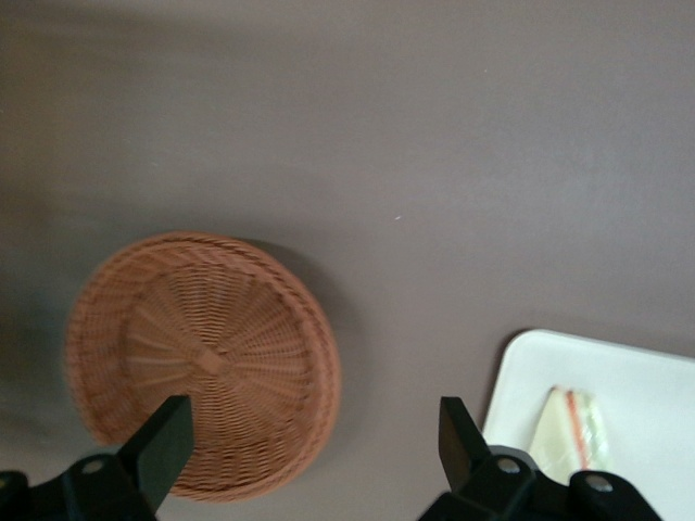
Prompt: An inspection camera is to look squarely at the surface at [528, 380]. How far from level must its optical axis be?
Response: 89 degrees

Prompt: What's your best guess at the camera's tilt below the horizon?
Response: 79 degrees

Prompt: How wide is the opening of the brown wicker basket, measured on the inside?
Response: 270 mm

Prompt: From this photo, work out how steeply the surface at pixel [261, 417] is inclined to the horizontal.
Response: 3 degrees

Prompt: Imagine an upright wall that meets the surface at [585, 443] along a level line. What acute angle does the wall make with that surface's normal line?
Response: 5 degrees

